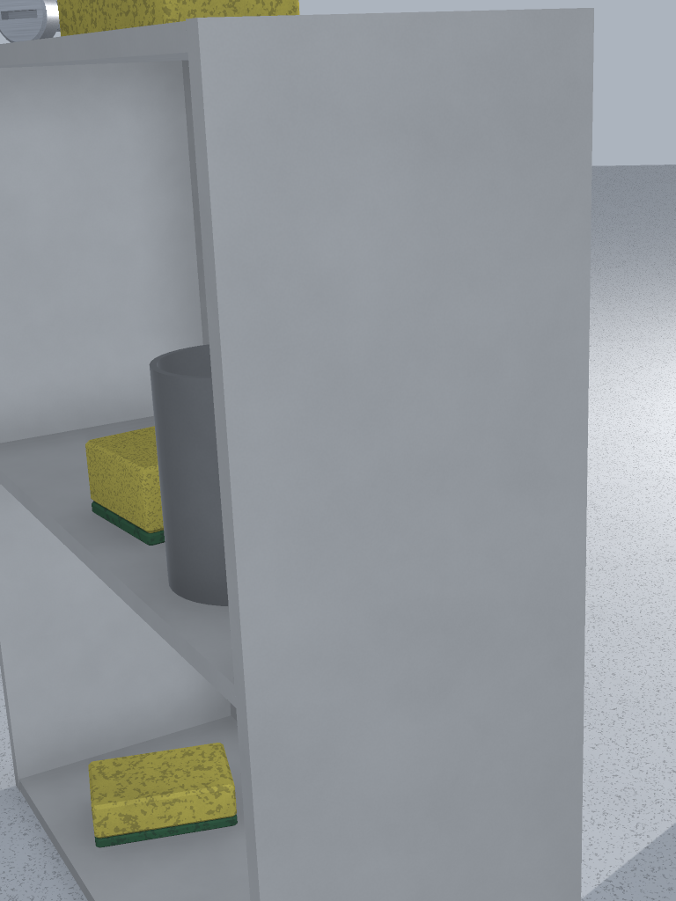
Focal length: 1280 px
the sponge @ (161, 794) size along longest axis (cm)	8.6
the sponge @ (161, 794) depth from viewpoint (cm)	77.8
